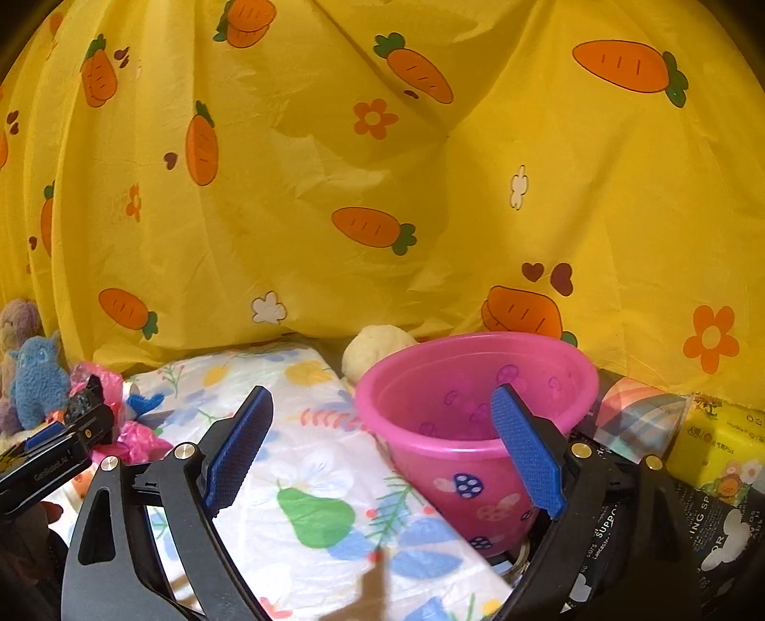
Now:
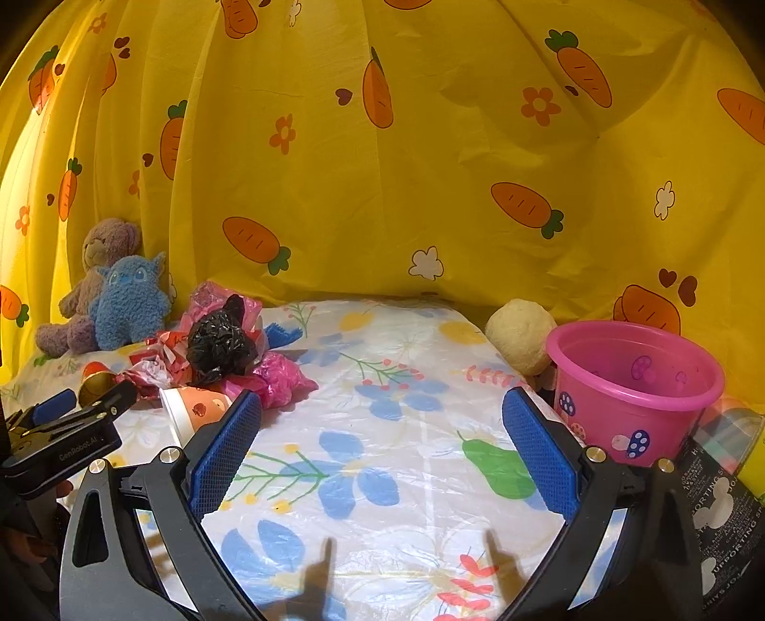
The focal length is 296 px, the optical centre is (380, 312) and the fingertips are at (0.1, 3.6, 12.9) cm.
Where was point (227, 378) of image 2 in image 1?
[93, 448]
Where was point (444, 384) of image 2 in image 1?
[276, 432]
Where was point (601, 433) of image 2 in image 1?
[421, 477]
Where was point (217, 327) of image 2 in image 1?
[75, 408]
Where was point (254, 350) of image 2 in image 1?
[116, 420]
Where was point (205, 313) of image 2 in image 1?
[76, 392]
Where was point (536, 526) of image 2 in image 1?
[332, 574]
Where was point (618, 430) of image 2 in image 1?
[436, 474]
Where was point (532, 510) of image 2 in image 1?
[332, 559]
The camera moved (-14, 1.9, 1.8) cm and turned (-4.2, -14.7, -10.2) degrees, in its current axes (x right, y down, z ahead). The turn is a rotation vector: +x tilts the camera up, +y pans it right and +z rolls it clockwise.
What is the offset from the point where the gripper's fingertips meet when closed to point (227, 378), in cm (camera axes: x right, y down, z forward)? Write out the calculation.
Match in image 1: (93, 448)
Lens distortion: too large to triangulate
Estimated depth ≈ 25.2 cm
Right of the camera ≈ -14.7 cm
Down from the camera ≈ 6.3 cm
From the fingertips = (right, down, depth) - fingertips = (-14.7, 6.3, 25.2) - (0.1, 3.6, 12.9) = (-14.8, 2.7, 12.3) cm
Between the fingers? no
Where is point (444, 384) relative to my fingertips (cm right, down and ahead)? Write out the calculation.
Match in image 1: (276, 432)
Lens distortion: too large to triangulate
Estimated depth ≈ 34.7 cm
Right of the camera ≈ 7.8 cm
Down from the camera ≈ 8.8 cm
From the fingertips = (right, down, depth) - fingertips = (7.8, 8.8, 34.7) - (0.1, 3.6, 12.9) = (7.7, 5.2, 21.8) cm
Between the fingers? no
